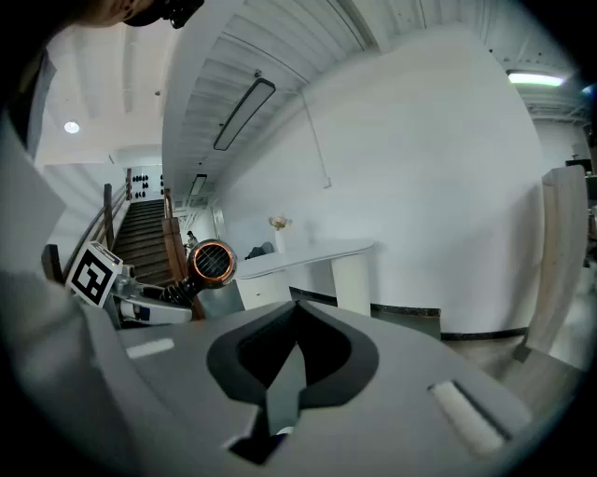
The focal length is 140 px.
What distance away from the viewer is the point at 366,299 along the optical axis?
109.1 centimetres

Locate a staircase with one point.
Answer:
(141,238)

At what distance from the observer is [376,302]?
123.6cm

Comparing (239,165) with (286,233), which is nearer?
(286,233)

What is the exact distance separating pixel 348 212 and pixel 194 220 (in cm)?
578.8

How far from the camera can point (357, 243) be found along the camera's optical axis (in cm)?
111.7

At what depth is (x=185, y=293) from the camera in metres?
0.173

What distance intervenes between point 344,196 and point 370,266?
28.35 inches

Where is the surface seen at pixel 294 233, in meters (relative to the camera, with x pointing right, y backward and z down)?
(-0.061, -1.836, -0.022)

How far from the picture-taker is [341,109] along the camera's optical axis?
1.095 metres

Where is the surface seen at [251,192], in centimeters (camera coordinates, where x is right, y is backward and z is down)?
(-84.7, -238.4, -76.2)

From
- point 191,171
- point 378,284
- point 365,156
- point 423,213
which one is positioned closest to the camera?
point 423,213

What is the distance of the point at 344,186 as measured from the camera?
127.3 centimetres

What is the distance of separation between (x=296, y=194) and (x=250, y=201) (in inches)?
44.81

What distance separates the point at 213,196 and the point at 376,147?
4.522 meters

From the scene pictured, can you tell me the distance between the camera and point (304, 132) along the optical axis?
1442 millimetres

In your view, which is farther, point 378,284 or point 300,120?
point 300,120

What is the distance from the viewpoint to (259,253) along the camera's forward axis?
225.2 cm
